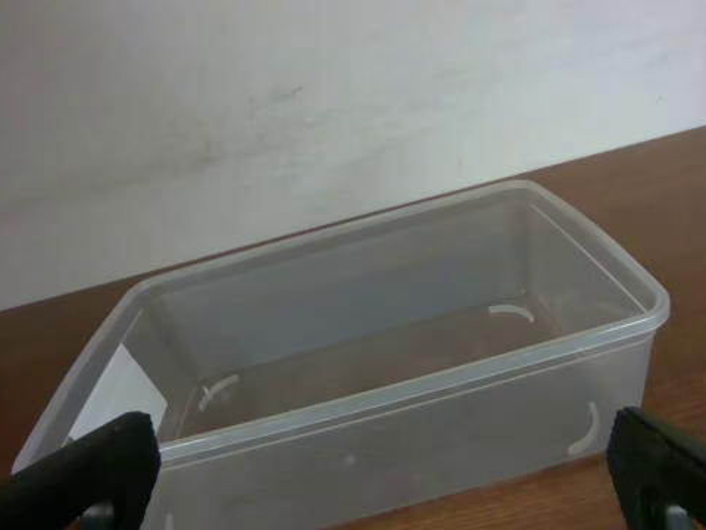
The estimated depth of the spot at pixel x=362, y=301 from the camera is 15.3 inches.
The z-distance from the camera to the spot at pixel x=63, y=167 is 23.3 inches.
In this image, the depth of the spot at pixel x=655, y=180 is roughly 19.9 inches.
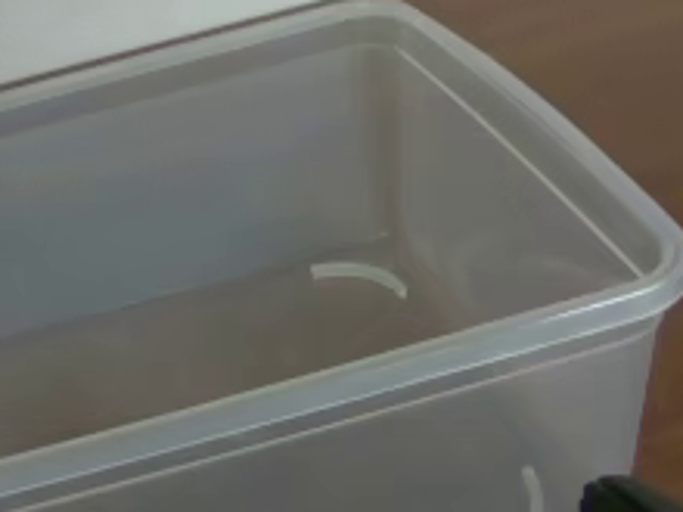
The estimated depth of the spot at pixel x=262, y=355 from the camera is 14.7 inches.
The z-distance from the camera to the spot at pixel x=147, y=215 is 14.9 inches.
In this image, the depth of the spot at pixel x=212, y=321 is roughly 15.4 inches.
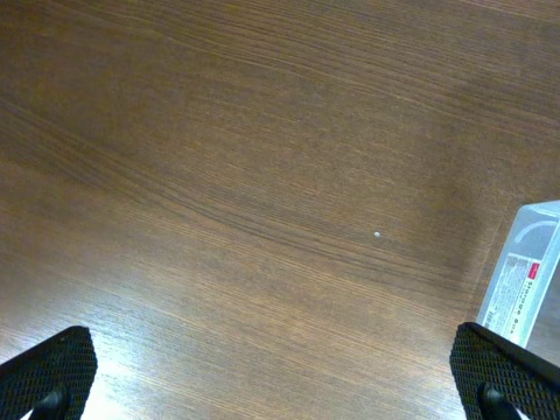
The estimated depth of the spot at pixel x=419, y=177 from the camera is 14.2 inches.
The z-distance from the camera to the spot at pixel x=100, y=35 is 15.9 inches.
In this image, the depth of the spot at pixel x=151, y=312 is roughly 15.7 inches.
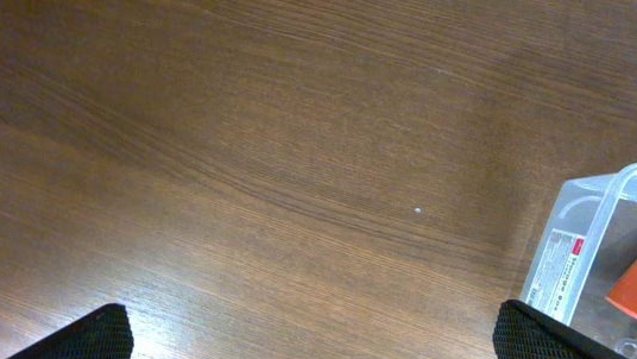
The estimated depth of the spot at pixel x=273, y=218 from the camera is 15.1 inches.
The z-distance from the camera to the spot at pixel x=617, y=189 is 9.7 inches.
In this image, the depth of the spot at pixel x=366, y=113 is roughly 14.6 inches.
